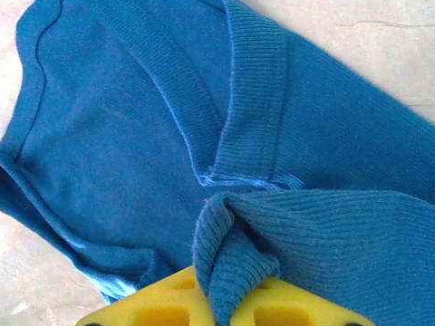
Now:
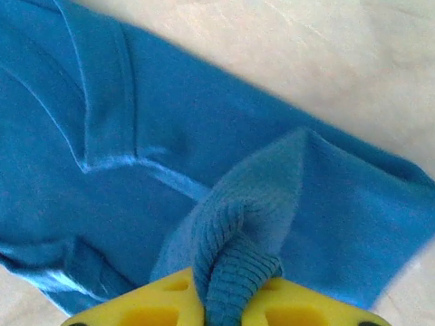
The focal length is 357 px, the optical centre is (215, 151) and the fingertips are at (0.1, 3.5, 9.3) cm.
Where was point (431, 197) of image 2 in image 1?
out of view
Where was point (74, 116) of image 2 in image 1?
[201, 121]
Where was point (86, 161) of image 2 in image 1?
[210, 174]
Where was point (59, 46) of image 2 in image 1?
[198, 42]
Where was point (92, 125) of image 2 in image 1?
[230, 137]
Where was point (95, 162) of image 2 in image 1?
[220, 177]
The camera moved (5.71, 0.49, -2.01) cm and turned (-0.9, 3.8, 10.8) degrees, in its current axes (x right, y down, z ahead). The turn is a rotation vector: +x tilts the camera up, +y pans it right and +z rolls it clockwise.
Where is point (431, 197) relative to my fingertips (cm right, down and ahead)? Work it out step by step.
Match in image 1: out of view, so can't triangulate
Estimated depth ≈ 13.9 cm
Right of the camera = (x − centre x) × depth ÷ focal length = (431 − 215) × 13.9 ÷ 357 = 8.4 cm
Down from the camera = (y − centre y) × depth ÷ focal length = (197 − 151) × 13.9 ÷ 357 = 1.8 cm
Offset = (right, down, depth) − fingertips = (8.4, 1.8, 13.9) − (0.1, 3.5, 9.3) = (8.3, -1.7, 4.6) cm
Between the fingers? no
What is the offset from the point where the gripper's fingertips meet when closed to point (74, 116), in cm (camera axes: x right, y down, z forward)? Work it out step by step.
Match in image 1: (201, 121)
Lens distortion: small
Without the rotation = (201, 121) rotated by (0.9, -3.8, -10.8) degrees = (171, 121)
Shift in x = 171 − 74 = 97 px
Pixels from centre = 171 − 215 = -44 px
Depth = (focal length × move right − pixels from centre × move ahead) ÷ shift = (357 × 5.71 − (-44) × (-2.01)) ÷ 97 = (2038.47 − 88.44) ÷ 97 = 1950.03 ÷ 97 = 20.1 cm
Right of the camera = (x − centre x) × depth ÷ focal length = (74 − 215) × 20.1 ÷ 357 = -7.9 cm
Down from the camera = (y − centre y) × depth ÷ focal length = (116 − 151) × 20.1 ÷ 357 = -2.0 cm
Offset = (right, down, depth) − fingertips = (-7.9, -2.0, 20.1) − (0.1, 3.5, 9.3) = (-8.0, -5.5, 10.8) cm
Between the fingers? no
